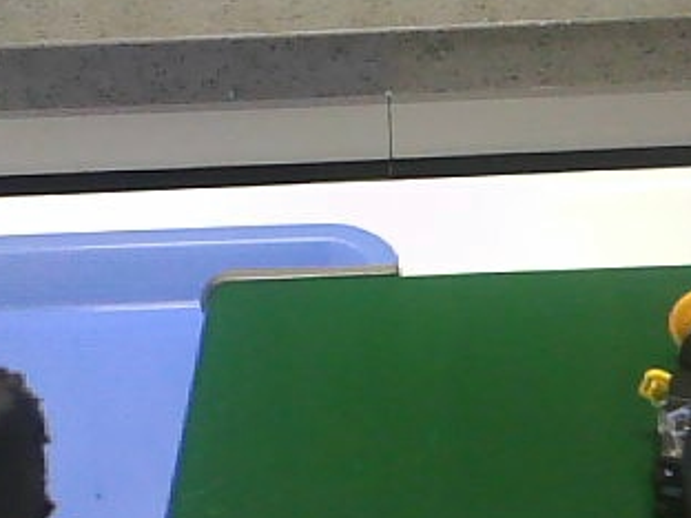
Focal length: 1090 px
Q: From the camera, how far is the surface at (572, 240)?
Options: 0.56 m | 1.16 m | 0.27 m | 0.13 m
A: 0.56 m
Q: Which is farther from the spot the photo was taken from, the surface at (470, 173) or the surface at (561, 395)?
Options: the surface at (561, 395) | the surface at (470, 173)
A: the surface at (470, 173)
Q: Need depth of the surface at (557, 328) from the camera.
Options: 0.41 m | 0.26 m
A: 0.41 m
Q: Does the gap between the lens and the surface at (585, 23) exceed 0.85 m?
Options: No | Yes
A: No
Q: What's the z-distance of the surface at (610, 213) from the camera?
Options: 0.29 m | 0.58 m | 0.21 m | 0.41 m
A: 0.58 m
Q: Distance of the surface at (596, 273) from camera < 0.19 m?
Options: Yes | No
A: No
